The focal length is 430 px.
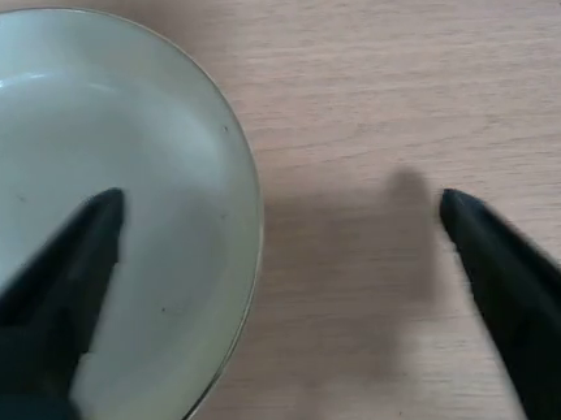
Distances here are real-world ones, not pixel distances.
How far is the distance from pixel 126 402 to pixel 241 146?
3.78 inches

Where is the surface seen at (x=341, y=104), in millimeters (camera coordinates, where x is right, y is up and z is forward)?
(25, 43, 175)

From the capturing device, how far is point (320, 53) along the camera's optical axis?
18.2cm

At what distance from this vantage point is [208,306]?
0.146m

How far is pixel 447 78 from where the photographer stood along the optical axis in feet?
0.584

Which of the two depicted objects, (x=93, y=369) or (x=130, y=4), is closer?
(x=93, y=369)

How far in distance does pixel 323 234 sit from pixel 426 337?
0.049 m

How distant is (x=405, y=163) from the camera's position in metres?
0.167

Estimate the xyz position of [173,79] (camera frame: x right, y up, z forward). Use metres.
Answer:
(-0.038, 0.047, 0.150)

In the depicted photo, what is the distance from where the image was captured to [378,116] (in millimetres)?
173

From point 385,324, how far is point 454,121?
0.085 metres

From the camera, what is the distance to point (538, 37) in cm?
18.4

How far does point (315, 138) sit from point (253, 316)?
0.073 metres

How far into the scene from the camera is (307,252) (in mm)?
156

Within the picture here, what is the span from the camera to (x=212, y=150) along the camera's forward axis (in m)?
0.150

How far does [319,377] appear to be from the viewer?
0.473 ft

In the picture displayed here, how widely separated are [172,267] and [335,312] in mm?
60

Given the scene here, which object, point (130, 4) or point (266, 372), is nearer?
point (266, 372)

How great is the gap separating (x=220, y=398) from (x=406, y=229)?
89 mm

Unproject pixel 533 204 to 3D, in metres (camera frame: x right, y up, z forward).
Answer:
(0.093, 0.002, 0.162)
